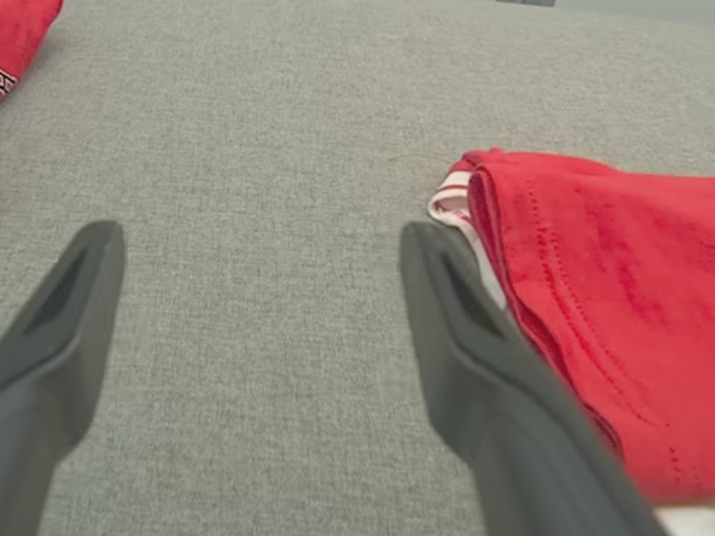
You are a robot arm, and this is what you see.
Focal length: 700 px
Distance of the surface at (x=714, y=239) from the lens? Reply in plain English.

It's 239 millimetres away.

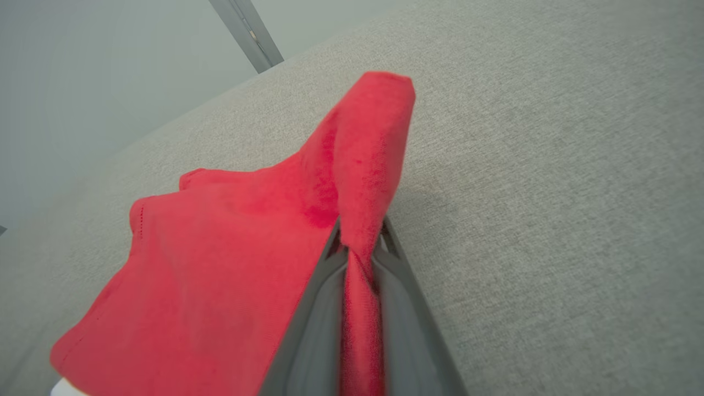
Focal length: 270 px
Distance of the surface at (x=572, y=243) from the lens? Reply in plain English.

It's 117 millimetres away.

